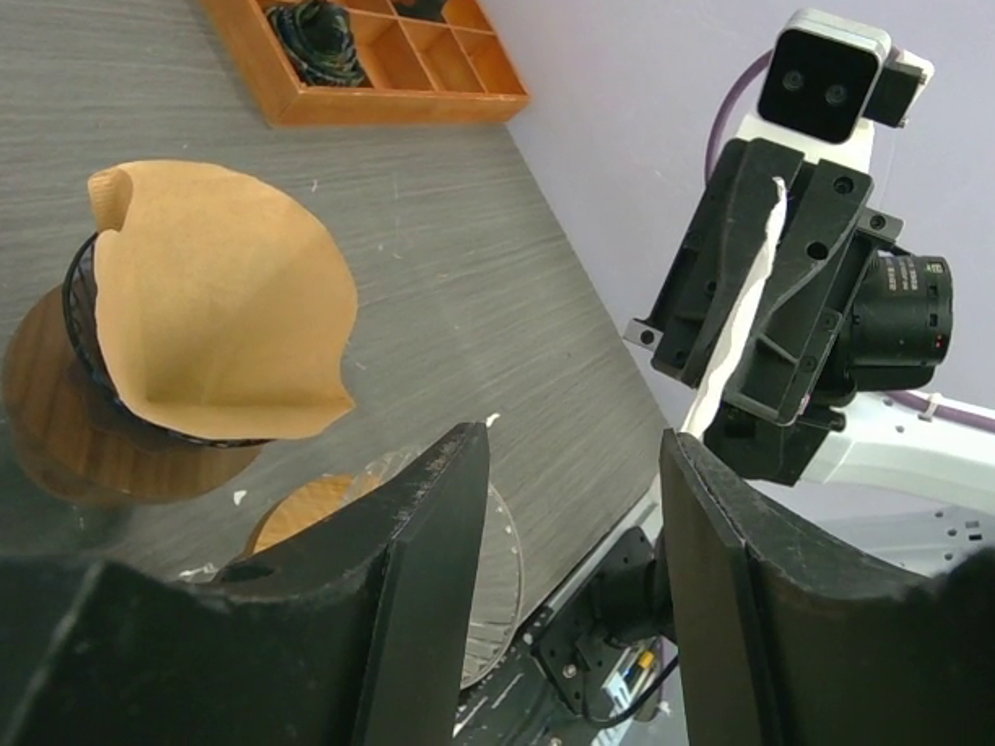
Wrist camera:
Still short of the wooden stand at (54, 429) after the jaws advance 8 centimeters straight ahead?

no

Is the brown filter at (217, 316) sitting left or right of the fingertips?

left

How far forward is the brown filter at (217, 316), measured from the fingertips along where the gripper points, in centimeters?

11.5

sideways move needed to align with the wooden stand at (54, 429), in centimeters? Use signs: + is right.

-18.5

